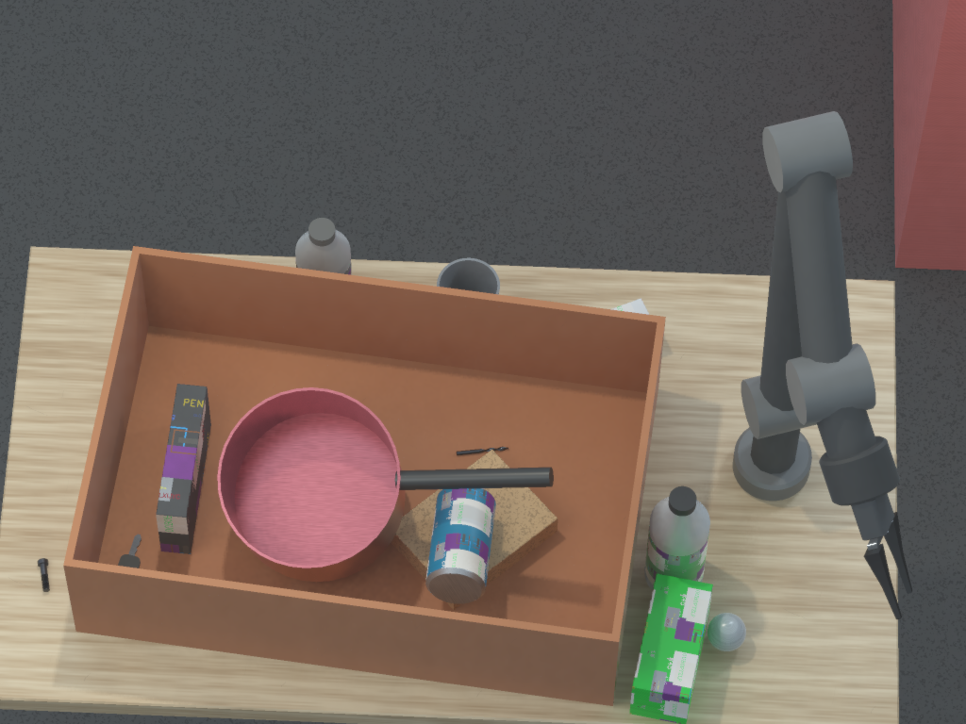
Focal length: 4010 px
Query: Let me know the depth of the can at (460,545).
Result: Around 4.36 metres.
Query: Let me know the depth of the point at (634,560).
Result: Around 4.49 metres.
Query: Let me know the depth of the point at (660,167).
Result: Around 5.70 metres.
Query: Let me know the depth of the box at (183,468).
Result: Around 4.43 metres.
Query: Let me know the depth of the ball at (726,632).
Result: Around 4.40 metres.
